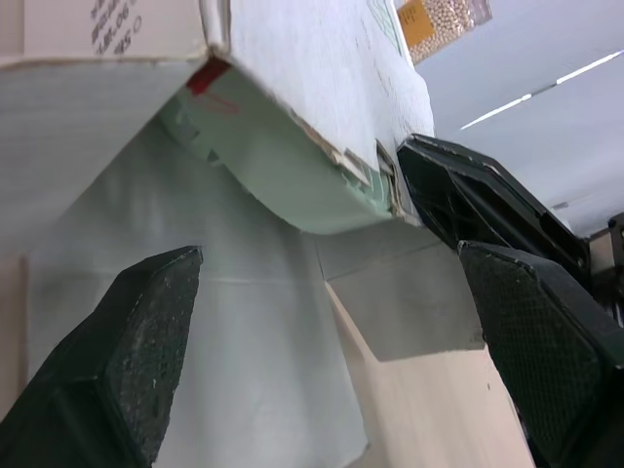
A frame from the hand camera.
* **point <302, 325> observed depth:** 19.4 centimetres
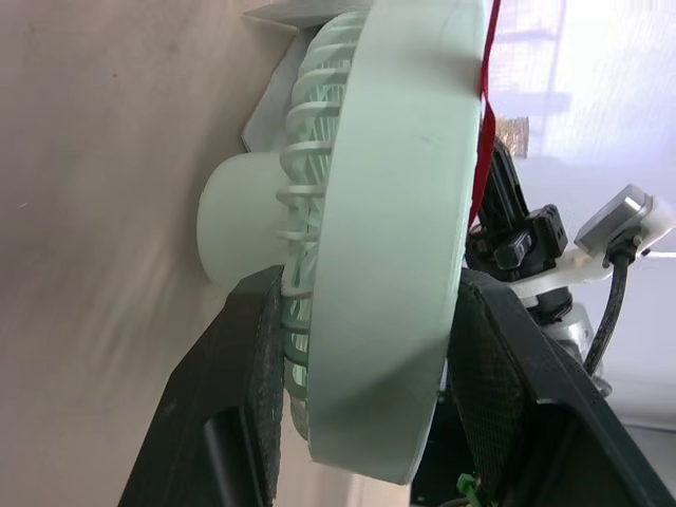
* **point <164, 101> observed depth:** 13.9 centimetres
